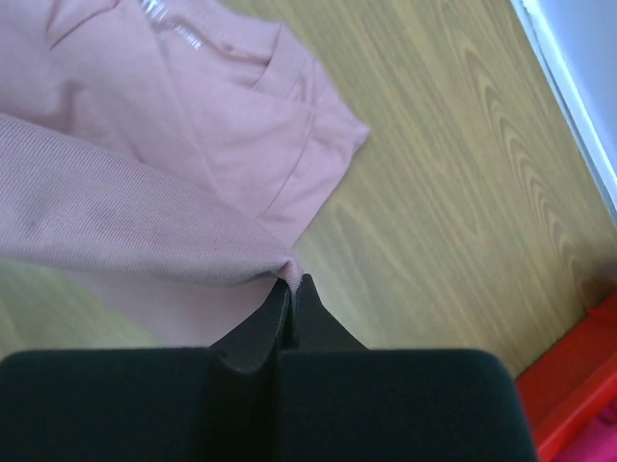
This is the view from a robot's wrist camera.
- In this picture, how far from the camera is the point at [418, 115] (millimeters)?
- Looks like 309 millimeters.
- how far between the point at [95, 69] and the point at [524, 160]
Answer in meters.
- Just about 0.345 meters.
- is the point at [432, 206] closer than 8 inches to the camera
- No
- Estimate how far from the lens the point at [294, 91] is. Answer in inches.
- I'd say 11.1 inches.
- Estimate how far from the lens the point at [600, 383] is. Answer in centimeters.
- Somewhere near 26.2 centimeters.
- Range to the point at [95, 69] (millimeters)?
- Looks like 241 millimeters.
